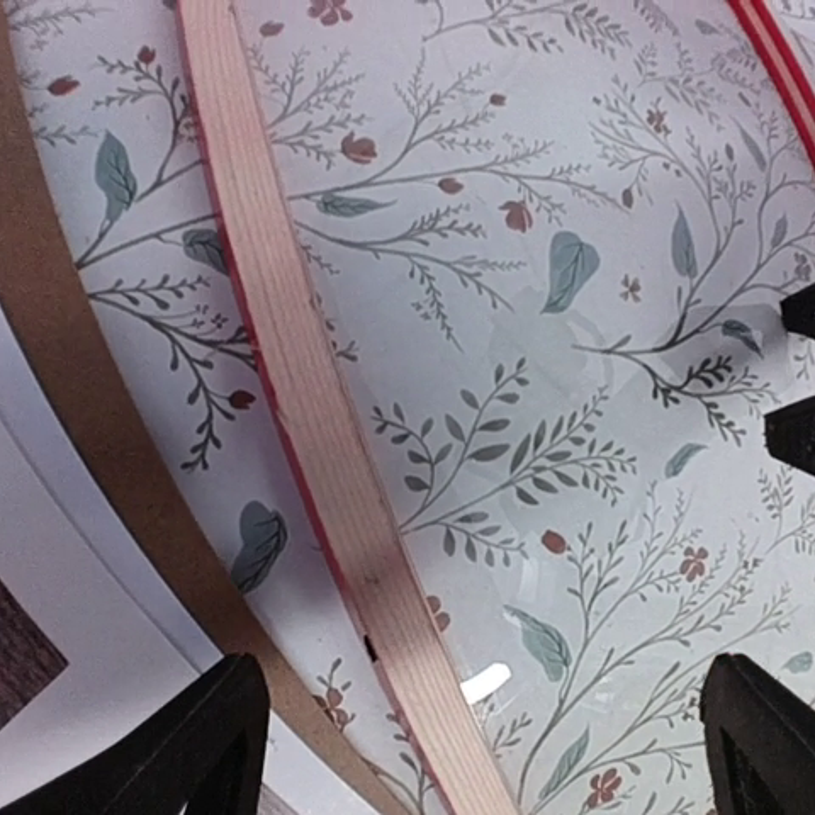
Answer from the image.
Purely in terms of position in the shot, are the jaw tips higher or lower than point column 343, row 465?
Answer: The jaw tips are lower in the shot.
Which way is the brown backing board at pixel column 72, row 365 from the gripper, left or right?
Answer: Left, judging by the image.
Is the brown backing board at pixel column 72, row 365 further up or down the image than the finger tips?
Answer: In the image, the brown backing board at pixel column 72, row 365 appears further up.
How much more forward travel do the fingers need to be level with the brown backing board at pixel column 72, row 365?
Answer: It's 1.8 inches.
